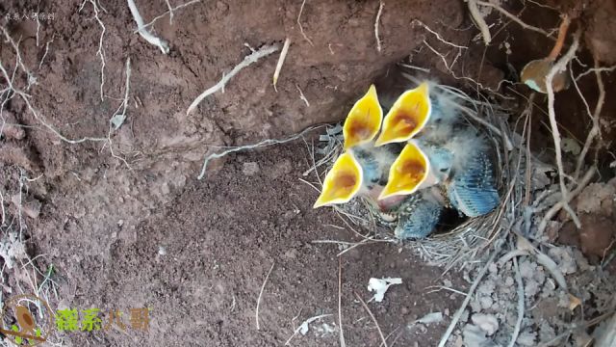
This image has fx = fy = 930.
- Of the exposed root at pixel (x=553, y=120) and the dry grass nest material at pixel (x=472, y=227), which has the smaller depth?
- The exposed root, by the look of it.
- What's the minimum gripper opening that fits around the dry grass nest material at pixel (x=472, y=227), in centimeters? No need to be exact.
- Close to 9 centimeters.
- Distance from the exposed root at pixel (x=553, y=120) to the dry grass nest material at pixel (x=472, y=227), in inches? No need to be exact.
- Straight line: 3 inches.
